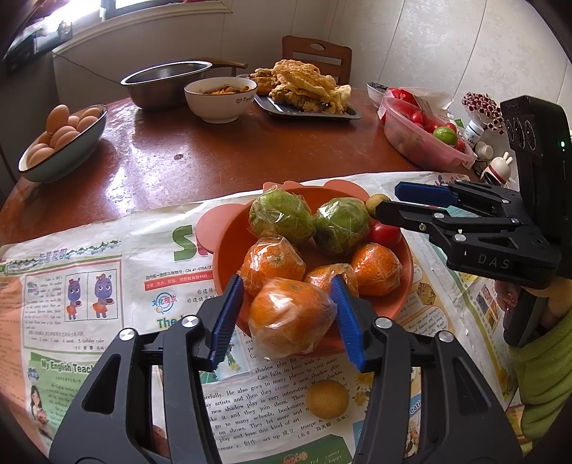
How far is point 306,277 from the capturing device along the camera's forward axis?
13.8 cm

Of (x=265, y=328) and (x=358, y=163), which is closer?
(x=265, y=328)

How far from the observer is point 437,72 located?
0.581 metres

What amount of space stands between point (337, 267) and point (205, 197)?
0.142 meters

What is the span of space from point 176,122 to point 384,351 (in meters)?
0.382

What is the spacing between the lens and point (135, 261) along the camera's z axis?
0.476 ft

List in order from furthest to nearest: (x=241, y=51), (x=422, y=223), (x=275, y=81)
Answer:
(x=241, y=51) > (x=275, y=81) > (x=422, y=223)

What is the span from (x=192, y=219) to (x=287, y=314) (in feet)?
0.410

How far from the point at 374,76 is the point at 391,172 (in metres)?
0.944

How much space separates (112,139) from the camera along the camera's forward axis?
0.830ft

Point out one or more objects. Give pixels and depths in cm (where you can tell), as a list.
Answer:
- newspaper (89, 278)
- green sleeve (543, 364)
- wrapped orange (291, 314): 9.2 cm
- orange bowl (229, 250): 14.7 cm

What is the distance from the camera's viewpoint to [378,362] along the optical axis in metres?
0.061

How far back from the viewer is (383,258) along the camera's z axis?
143 mm

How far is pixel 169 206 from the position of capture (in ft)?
0.588

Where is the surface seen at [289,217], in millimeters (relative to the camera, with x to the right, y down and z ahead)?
(2, -7, 148)

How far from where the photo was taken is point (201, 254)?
0.162 meters

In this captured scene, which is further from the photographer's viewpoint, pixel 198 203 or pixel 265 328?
pixel 198 203

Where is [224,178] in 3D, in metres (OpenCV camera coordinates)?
(-0.066, -0.054, 0.227)
